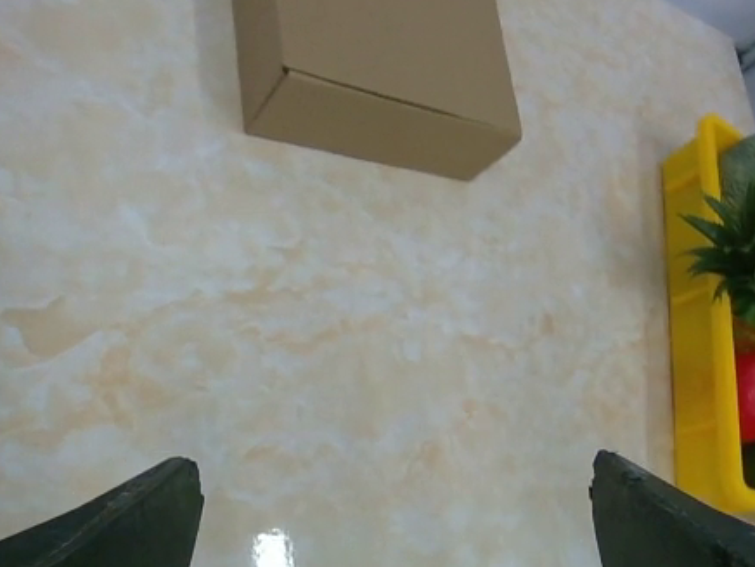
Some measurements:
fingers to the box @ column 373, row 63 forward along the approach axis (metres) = 0.329
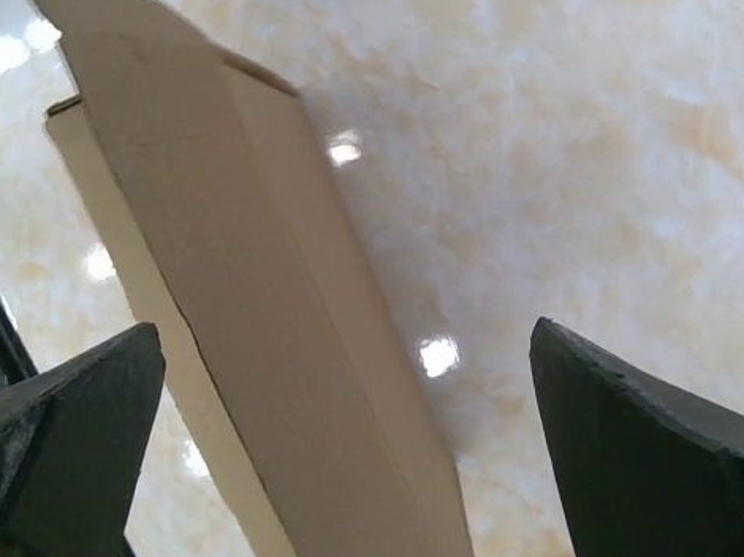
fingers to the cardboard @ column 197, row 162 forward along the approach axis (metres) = 0.057
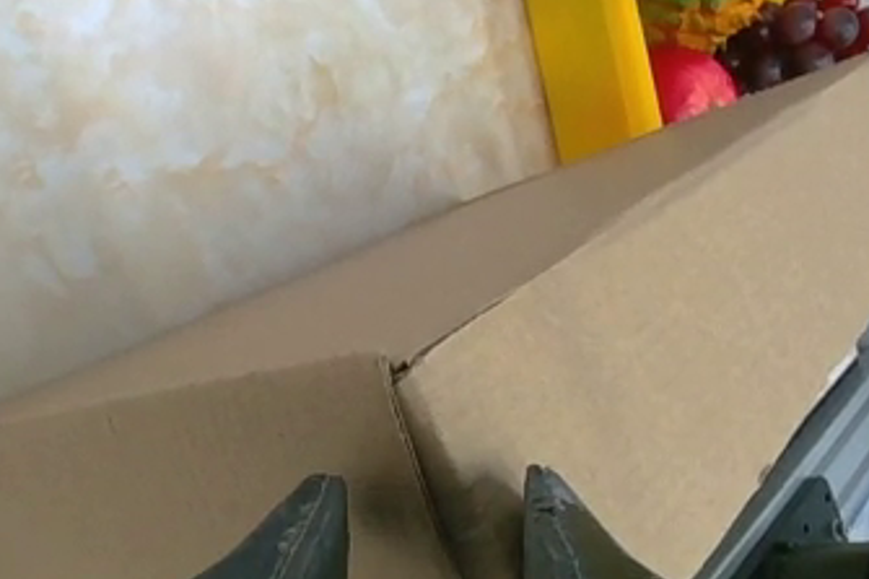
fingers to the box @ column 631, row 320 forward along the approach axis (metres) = 0.045
